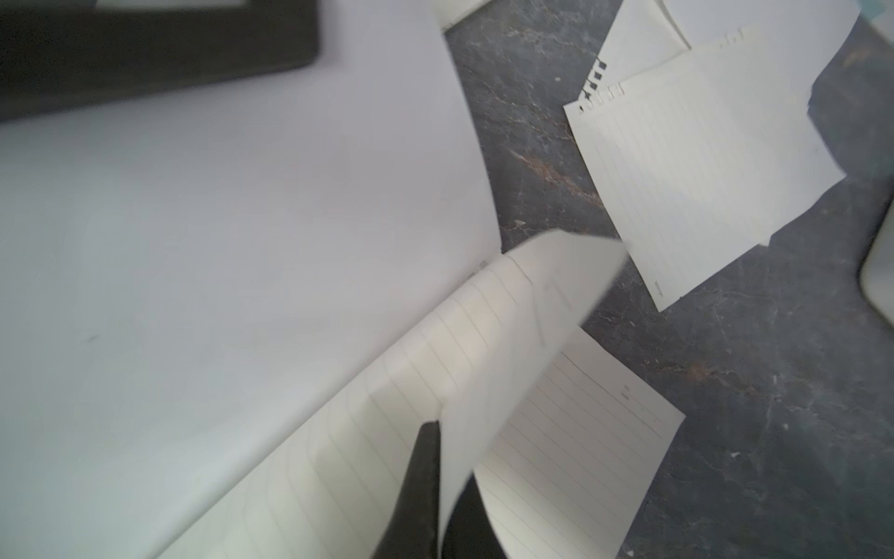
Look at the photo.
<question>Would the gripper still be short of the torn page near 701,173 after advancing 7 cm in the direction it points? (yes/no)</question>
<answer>yes</answer>
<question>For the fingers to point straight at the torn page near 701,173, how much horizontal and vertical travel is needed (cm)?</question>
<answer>right: 14.2 cm / up: 5.6 cm</answer>
